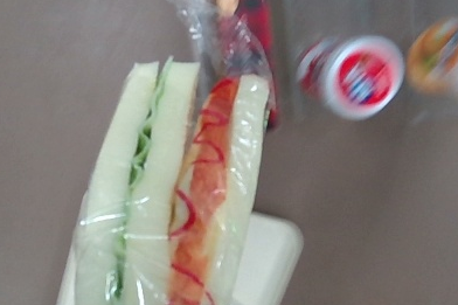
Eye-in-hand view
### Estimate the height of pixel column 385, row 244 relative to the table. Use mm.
0

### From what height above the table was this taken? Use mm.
502

